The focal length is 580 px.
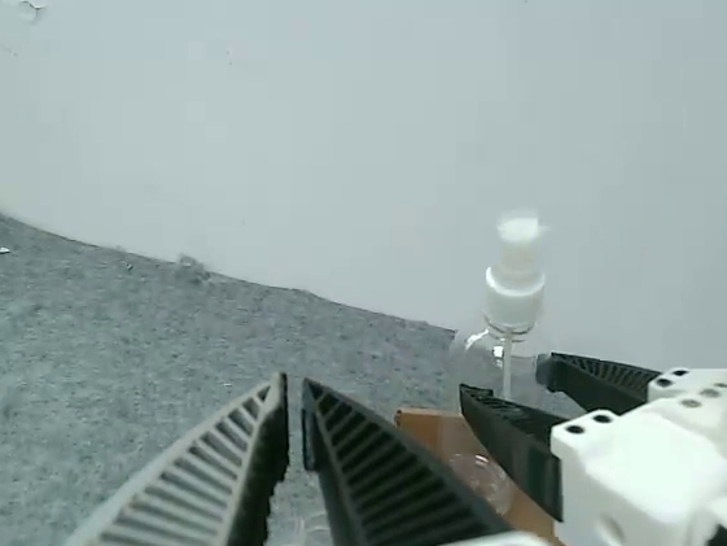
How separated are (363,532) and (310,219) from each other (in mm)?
482

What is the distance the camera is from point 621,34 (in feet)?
1.417

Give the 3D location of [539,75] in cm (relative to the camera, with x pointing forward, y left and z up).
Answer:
(45.4, -13.4, 14.9)

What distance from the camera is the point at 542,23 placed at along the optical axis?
439 mm

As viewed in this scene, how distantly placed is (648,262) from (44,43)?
0.577 meters

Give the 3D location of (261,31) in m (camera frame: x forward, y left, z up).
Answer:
(0.486, 0.084, 0.198)

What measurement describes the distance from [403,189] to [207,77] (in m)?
0.197

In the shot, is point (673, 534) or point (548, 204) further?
point (548, 204)

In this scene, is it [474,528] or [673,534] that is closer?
[474,528]

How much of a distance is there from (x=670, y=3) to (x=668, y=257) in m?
0.198

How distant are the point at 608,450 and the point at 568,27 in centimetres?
34.9

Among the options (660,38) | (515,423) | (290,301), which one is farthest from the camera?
(290,301)

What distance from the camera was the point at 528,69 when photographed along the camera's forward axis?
0.454 metres

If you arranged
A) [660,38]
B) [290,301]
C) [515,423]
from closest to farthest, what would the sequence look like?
1. [515,423]
2. [660,38]
3. [290,301]

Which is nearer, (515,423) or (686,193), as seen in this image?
(515,423)

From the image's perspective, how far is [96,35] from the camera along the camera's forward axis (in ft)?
1.712

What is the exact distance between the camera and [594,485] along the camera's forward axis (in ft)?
0.598

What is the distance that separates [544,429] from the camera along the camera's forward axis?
221 millimetres

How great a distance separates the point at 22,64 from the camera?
554mm

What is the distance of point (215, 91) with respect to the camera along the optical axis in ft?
1.703

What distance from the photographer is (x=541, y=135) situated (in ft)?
1.554

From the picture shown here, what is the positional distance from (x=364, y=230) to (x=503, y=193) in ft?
0.423

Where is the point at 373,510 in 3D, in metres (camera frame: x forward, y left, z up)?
(0.089, -0.002, -0.037)
